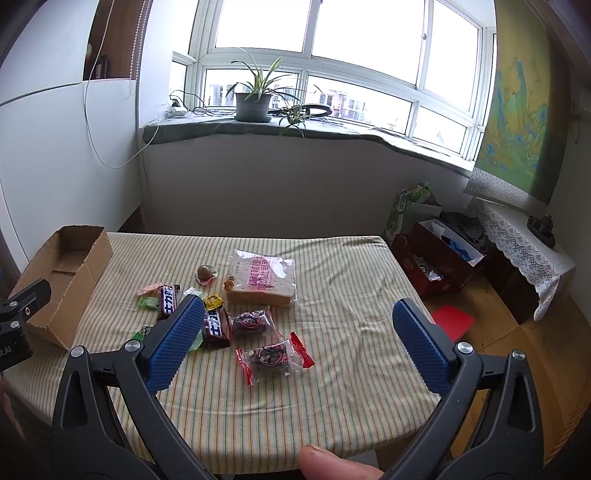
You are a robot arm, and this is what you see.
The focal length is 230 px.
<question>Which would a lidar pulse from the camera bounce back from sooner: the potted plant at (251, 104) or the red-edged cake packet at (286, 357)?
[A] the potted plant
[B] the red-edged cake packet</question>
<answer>B</answer>
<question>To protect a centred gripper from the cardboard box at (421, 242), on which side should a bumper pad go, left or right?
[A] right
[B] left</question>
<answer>A</answer>
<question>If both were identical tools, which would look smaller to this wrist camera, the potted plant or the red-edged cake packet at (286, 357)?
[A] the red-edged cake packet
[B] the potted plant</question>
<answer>B</answer>
